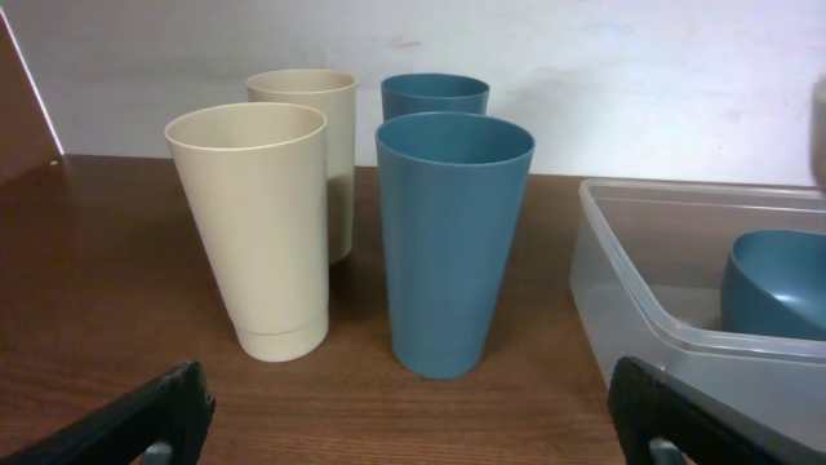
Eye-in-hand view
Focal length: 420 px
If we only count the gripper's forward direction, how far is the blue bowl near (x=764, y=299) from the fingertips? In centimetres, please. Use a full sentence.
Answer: The along-axis distance from the fingertips to the blue bowl near (x=764, y=299) works out to 16.5 cm.
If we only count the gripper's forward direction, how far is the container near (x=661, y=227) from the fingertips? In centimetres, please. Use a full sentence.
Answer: The along-axis distance from the fingertips to the container near (x=661, y=227) works out to 25.9 cm.
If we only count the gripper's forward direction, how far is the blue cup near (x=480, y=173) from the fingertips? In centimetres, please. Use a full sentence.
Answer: The along-axis distance from the fingertips to the blue cup near (x=480, y=173) works out to 12.3 cm.
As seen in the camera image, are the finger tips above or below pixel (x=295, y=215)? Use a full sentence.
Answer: The finger tips appear below pixel (x=295, y=215) in the camera image.
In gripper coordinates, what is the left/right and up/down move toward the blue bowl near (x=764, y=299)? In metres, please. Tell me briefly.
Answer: Move 0.240 m right and 0.093 m down.
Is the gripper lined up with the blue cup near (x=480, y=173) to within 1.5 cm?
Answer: No.
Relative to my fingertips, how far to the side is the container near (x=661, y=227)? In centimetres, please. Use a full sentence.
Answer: To line the gripper up with the container near (x=661, y=227), it needs to move 21.6 cm right.
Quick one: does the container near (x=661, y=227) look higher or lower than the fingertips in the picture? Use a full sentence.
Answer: The container near (x=661, y=227) is higher in the picture.
